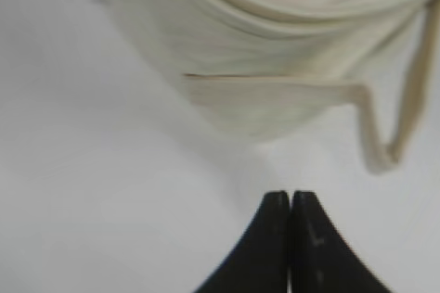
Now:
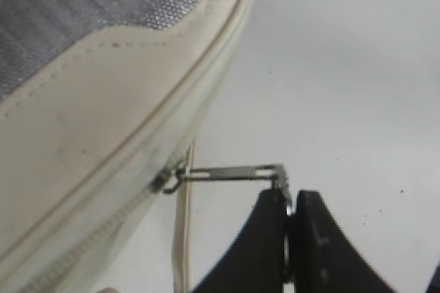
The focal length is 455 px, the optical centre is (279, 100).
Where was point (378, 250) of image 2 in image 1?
out of view
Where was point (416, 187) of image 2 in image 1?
out of view
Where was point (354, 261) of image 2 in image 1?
on the gripper
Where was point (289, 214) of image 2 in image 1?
on the gripper
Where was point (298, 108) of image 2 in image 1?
out of view
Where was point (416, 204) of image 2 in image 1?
out of view
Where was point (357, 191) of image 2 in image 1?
out of view
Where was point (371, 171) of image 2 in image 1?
out of view
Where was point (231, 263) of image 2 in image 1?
on the gripper
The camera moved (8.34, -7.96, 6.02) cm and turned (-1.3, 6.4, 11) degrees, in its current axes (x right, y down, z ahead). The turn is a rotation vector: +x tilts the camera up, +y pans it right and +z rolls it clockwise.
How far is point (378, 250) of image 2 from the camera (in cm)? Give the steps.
In image 1: out of view, so can't triangulate
Depth ≈ 25.2 cm
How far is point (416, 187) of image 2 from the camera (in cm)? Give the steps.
In image 1: out of view, so can't triangulate
Depth ≈ 27.1 cm
